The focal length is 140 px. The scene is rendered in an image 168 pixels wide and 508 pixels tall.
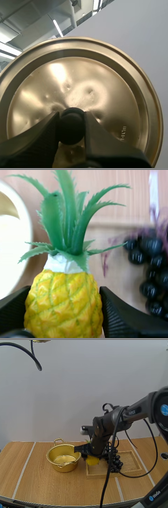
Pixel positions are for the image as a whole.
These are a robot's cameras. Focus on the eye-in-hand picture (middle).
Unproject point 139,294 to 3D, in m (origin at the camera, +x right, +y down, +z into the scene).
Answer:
(0.071, 0.052, 0.175)

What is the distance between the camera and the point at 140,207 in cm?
20.7

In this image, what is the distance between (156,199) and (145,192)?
2.0 centimetres

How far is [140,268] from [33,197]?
0.664 feet

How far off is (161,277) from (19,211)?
0.161 m

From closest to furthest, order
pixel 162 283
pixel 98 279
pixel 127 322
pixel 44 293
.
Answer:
pixel 127 322 < pixel 44 293 < pixel 162 283 < pixel 98 279

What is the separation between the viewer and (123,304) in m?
0.084

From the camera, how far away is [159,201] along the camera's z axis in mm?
206

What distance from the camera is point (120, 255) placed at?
0.614 feet

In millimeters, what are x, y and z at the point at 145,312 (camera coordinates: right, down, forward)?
(78, 74, 171)

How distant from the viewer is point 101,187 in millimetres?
219

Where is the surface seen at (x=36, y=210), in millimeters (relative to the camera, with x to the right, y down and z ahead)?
(-77, -72, 220)

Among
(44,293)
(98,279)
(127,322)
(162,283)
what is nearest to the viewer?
(127,322)

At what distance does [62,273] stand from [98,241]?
0.111 meters

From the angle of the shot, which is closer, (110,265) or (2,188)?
(2,188)

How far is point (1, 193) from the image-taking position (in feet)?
0.514

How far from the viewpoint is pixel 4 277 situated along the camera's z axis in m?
0.204

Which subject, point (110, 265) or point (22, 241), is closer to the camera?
point (110, 265)

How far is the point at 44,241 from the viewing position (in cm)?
21.0

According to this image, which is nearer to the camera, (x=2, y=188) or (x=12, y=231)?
(x=2, y=188)

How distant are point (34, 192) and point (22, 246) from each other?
9.7 centimetres

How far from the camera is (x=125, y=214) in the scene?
20.7 centimetres

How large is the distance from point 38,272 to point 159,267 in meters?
0.159
